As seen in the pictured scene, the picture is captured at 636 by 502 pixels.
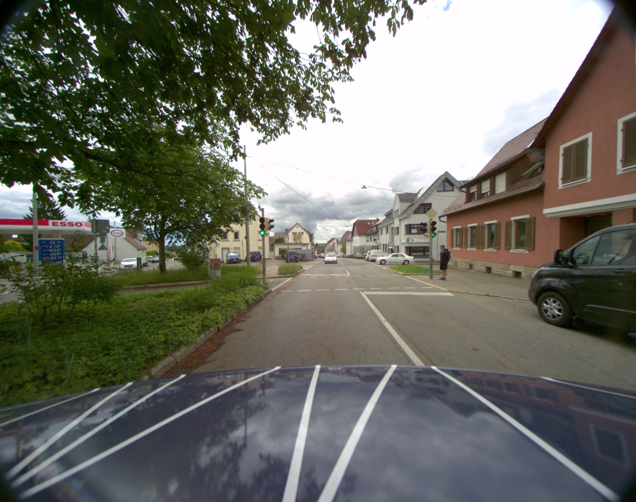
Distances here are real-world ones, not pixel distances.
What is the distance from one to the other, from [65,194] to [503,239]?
1713 centimetres

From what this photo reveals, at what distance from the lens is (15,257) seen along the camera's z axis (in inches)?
1603

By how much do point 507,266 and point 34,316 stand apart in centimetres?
1762

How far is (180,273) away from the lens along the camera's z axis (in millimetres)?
13570

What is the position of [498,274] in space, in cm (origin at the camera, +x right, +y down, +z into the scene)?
(1031, 135, 1281)

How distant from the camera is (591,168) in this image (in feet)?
25.4

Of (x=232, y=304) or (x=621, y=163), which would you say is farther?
(x=621, y=163)

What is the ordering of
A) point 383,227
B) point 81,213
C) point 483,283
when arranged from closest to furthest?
1. point 81,213
2. point 483,283
3. point 383,227

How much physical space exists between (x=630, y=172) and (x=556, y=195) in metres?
2.42

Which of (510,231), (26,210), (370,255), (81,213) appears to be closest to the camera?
(26,210)

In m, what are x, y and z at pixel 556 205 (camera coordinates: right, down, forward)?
(9.56, -1.81, 9.02)

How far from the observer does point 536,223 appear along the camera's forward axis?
33.6ft

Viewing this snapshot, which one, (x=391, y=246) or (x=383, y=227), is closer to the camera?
(x=391, y=246)

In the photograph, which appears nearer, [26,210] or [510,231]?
[26,210]

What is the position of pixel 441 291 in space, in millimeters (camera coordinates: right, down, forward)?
(4935, 1602, 8967)

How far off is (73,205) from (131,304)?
9.09ft

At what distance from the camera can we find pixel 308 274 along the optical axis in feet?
51.6

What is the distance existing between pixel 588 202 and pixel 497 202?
4.45m

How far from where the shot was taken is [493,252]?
13.2 meters

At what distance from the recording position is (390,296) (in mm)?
7876

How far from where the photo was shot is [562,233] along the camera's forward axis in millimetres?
9059

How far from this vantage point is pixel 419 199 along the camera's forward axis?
1189 inches

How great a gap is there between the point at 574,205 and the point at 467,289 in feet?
15.8
